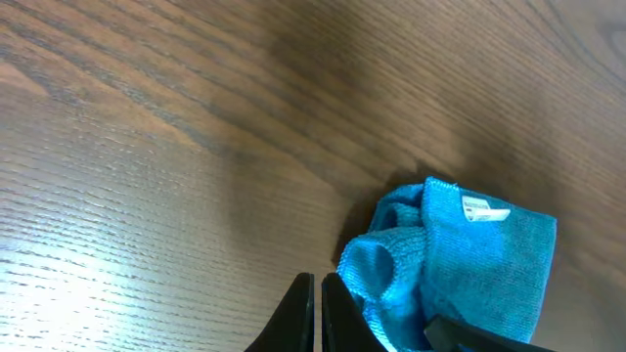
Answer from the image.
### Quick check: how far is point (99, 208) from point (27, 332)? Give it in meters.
roughly 0.065 metres

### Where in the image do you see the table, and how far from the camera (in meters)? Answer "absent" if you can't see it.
(147, 147), 0.167 metres

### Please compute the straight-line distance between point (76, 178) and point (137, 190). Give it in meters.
roughly 0.027 metres

